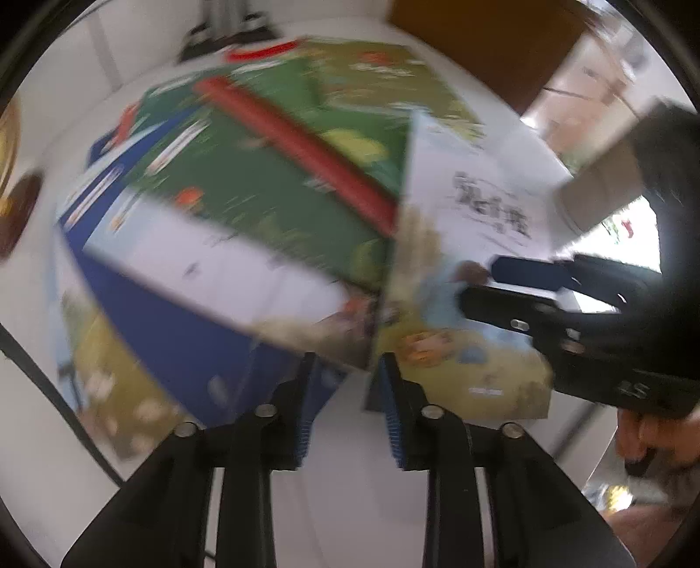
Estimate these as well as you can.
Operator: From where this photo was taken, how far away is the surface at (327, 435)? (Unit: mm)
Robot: 137 mm
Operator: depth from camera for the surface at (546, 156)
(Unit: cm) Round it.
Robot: 25 cm
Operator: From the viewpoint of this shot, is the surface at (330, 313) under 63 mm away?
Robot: no
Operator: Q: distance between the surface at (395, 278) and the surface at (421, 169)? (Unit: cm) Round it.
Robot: 9 cm
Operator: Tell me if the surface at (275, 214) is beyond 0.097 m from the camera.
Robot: yes
